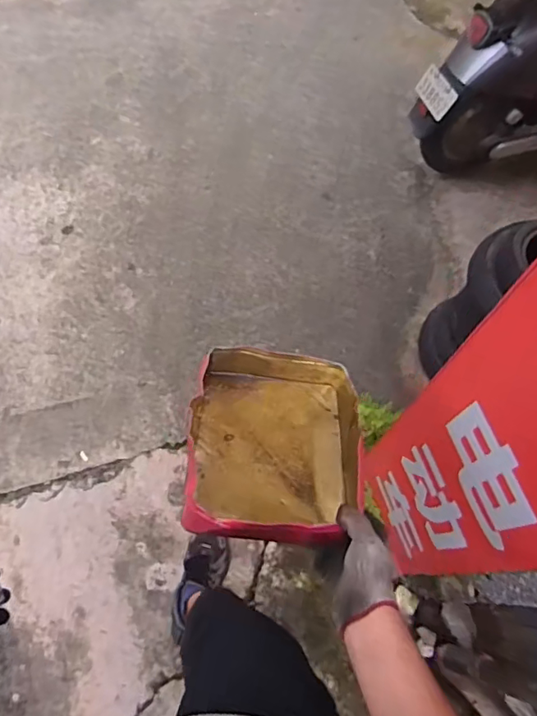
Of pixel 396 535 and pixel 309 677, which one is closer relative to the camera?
pixel 309 677

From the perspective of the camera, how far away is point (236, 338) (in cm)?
182.2

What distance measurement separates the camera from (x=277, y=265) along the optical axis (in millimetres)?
2040

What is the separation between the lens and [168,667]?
138.1cm

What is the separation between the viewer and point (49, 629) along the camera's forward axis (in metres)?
1.409

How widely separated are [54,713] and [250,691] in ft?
2.876

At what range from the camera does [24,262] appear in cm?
203.2

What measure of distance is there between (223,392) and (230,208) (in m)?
1.539

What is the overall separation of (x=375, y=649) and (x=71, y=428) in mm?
1342

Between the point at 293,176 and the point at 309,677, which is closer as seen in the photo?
the point at 309,677

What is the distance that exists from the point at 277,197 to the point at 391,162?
24.26 inches

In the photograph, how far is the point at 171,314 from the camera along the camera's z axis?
188.2cm

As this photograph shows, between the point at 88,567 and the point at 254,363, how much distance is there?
3.298 feet

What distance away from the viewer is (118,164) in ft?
7.708

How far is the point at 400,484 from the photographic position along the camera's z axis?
124.5cm

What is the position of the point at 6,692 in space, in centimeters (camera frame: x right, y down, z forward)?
(-67.4, 86.2, 135.2)

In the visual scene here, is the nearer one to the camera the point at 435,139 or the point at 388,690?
the point at 388,690

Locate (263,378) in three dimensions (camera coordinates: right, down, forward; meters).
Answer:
(-0.009, 0.033, 0.836)

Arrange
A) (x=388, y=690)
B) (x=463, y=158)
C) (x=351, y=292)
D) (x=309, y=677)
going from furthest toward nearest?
(x=463, y=158)
(x=351, y=292)
(x=309, y=677)
(x=388, y=690)

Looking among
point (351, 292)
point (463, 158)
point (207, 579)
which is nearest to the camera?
point (207, 579)

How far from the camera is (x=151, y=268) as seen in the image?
2.007m

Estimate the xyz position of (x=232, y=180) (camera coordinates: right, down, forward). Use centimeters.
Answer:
(-15.4, -76.8, 226.7)

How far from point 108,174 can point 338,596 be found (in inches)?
86.98
